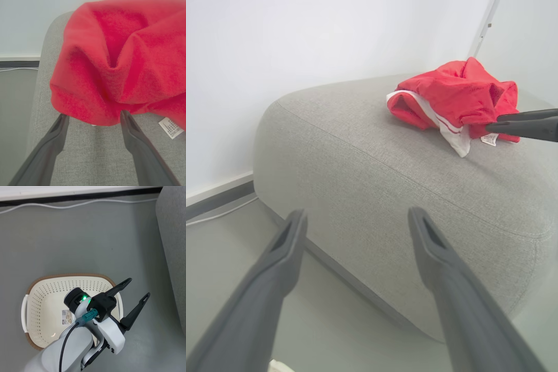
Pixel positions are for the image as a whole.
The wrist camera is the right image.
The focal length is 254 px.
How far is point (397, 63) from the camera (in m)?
0.976
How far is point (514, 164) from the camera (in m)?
0.394
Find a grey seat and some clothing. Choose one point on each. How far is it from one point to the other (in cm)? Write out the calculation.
Grey seat: at (383, 165), depth ≈ 36.6 cm
Clothing: at (455, 95), depth ≈ 35.8 cm
Difference across the image ≈ 14.2 cm
Depth difference = 36.6 − 35.8 = 0.8 cm
Distance = √(difference across the image² + depth difference²) = √(14.2² + 0.8²) = 14.2 cm
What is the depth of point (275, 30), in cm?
52.6
